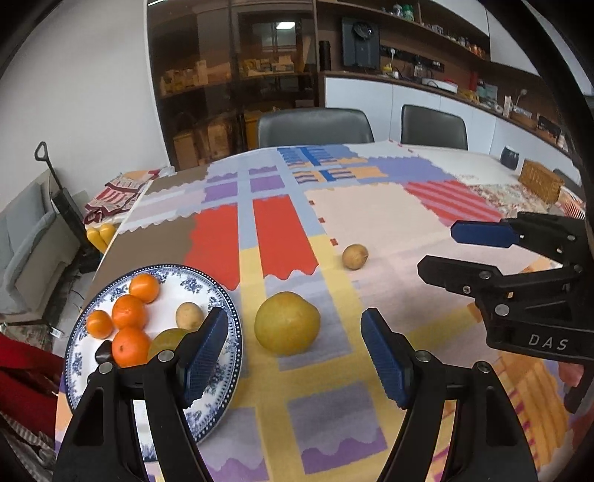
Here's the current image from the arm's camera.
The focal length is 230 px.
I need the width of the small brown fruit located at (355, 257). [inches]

Approx. 1.0 in

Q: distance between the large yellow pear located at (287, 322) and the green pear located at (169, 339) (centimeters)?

Approx. 8.4 cm

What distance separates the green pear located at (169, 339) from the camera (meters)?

Approx. 0.132 m

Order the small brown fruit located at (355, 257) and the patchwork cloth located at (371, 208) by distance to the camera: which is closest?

The small brown fruit

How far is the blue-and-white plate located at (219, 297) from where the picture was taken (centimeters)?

Approx. 20.3 cm

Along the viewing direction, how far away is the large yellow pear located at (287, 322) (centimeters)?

Approx. 15.0 cm

